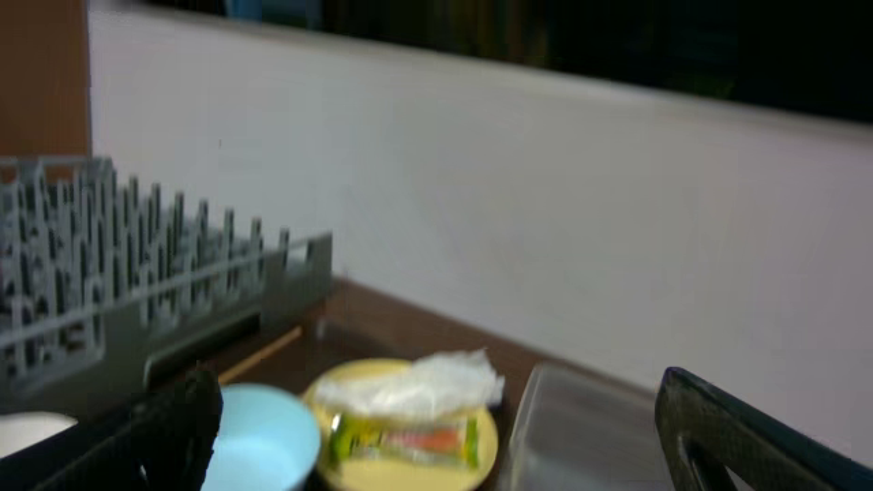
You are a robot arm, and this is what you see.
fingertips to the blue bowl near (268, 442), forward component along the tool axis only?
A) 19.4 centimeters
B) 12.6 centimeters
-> A)
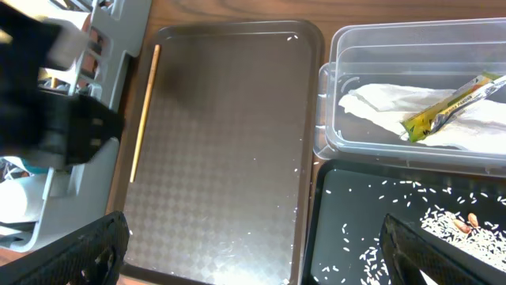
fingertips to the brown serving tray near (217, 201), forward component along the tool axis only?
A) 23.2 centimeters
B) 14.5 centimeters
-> A)
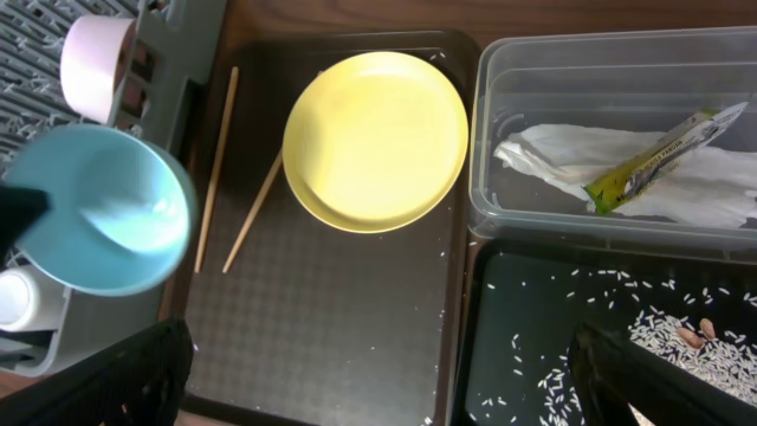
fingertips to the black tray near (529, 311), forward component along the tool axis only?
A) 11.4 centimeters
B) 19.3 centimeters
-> B)
